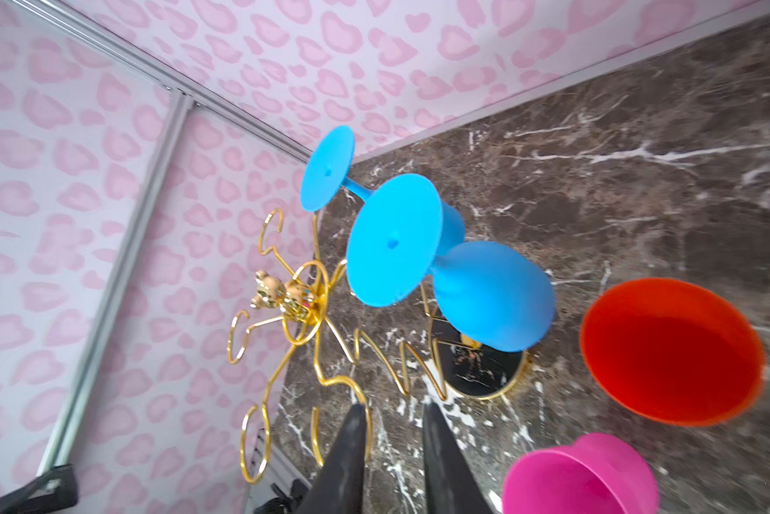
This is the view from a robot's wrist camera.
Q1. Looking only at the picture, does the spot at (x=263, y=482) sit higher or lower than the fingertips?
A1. The spot at (x=263, y=482) is lower in the picture.

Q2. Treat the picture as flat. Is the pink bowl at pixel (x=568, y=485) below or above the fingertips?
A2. The pink bowl at pixel (x=568, y=485) appears below the fingertips in the picture.

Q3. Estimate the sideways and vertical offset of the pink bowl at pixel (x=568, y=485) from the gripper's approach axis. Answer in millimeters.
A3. Shift 169 millimeters to the right and 223 millimeters down.

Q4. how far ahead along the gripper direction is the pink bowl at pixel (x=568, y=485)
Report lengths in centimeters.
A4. Approx. 9 centimeters.

